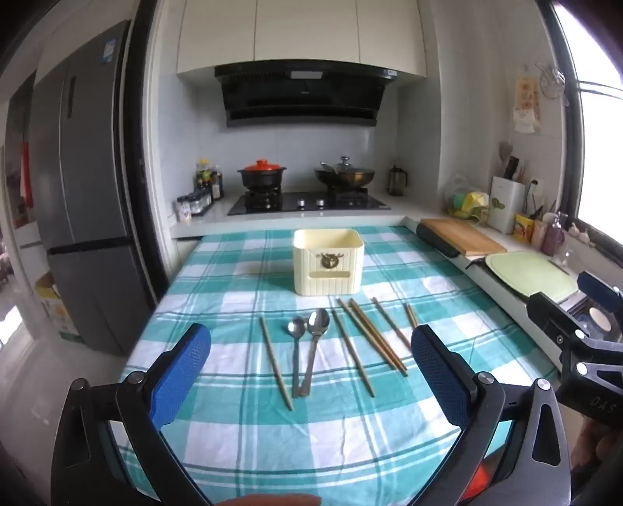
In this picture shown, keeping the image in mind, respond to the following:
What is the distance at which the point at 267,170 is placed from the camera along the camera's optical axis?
1075 mm

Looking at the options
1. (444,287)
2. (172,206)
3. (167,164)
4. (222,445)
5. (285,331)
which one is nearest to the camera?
(222,445)

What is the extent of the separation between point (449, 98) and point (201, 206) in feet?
4.394

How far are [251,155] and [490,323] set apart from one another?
1.424 metres

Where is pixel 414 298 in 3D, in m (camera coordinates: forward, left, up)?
(0.552, -0.260, -0.102)

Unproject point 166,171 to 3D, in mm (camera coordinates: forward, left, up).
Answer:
(845, 609, 367)

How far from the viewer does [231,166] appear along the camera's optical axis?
1350mm

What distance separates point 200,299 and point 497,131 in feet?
4.559

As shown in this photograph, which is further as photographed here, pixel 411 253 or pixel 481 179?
pixel 481 179

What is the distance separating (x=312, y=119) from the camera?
1215 mm

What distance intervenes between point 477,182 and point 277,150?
114.4 centimetres

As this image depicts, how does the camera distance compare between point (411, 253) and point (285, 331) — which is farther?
point (411, 253)

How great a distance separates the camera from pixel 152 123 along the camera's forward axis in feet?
2.176

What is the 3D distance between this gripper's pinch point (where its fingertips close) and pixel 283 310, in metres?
0.409

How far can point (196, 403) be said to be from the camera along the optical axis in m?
0.299

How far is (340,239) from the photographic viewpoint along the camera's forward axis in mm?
639

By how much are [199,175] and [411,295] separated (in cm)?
121.6

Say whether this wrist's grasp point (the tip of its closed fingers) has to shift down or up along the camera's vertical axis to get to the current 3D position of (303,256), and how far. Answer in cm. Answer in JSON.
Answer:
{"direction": "up", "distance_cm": 3.7}

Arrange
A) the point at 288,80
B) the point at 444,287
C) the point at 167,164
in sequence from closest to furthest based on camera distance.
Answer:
the point at 444,287 < the point at 167,164 < the point at 288,80

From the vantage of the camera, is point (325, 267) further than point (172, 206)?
No

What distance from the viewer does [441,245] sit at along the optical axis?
733mm

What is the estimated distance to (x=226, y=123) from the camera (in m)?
1.161

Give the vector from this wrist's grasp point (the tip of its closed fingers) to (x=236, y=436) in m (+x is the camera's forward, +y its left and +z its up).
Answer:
(0.127, 0.102, -0.215)

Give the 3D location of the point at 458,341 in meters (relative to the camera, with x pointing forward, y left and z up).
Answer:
(0.406, -0.308, -0.174)

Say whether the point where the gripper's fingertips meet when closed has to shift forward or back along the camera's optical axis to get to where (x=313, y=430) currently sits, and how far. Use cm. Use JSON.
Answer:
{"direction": "forward", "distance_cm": 14.2}

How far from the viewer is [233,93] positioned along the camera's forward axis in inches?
39.74

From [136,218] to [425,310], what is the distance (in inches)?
41.89
